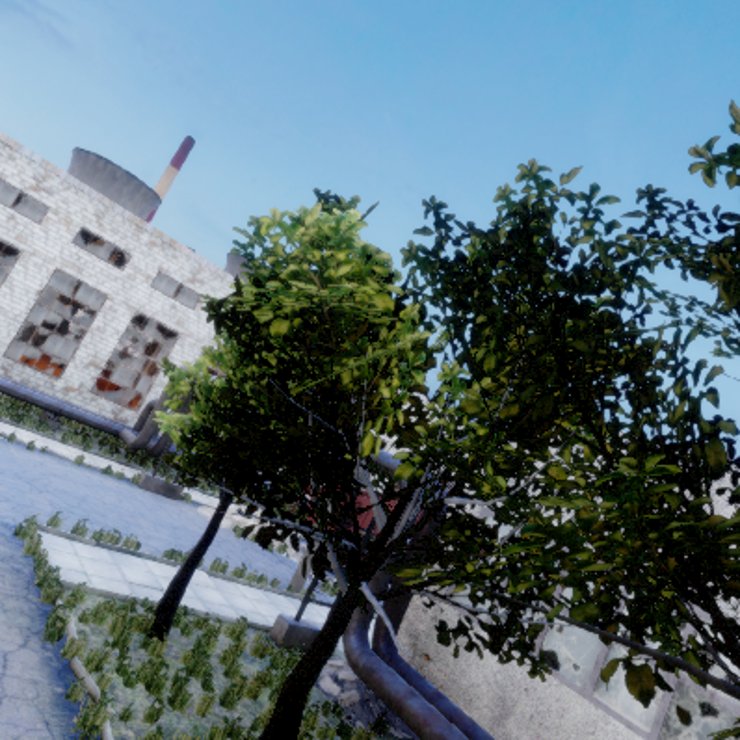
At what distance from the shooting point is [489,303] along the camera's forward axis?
568 cm

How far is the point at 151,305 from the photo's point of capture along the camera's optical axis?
33583mm

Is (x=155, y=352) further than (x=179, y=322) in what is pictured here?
Yes

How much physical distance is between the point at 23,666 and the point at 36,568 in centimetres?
370

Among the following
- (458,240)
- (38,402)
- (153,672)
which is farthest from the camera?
(38,402)

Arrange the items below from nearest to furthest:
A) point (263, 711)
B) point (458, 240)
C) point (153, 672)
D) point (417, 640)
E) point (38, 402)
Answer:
point (458, 240)
point (153, 672)
point (263, 711)
point (417, 640)
point (38, 402)

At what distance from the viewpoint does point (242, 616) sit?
1448 centimetres

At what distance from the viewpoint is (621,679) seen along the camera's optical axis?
72.7 feet

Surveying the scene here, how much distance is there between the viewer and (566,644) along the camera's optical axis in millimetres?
20449

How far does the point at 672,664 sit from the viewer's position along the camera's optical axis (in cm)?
502

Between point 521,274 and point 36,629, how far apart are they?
1009 centimetres

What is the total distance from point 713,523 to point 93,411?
107 ft

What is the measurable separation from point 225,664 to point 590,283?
11119 mm

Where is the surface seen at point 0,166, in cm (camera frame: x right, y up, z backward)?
(-1773, 988, -2837)

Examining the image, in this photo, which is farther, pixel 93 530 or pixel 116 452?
pixel 116 452

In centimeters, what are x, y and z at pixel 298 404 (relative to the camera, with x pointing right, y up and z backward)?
(-72, -33, -606)

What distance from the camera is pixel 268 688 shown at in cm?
1245

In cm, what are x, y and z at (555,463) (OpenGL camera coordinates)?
(203, -100, -654)

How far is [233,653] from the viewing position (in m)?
12.7

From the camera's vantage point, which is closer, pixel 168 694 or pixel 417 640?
pixel 168 694

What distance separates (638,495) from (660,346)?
249 centimetres

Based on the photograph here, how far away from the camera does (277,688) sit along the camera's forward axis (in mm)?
12381

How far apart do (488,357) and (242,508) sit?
2292cm
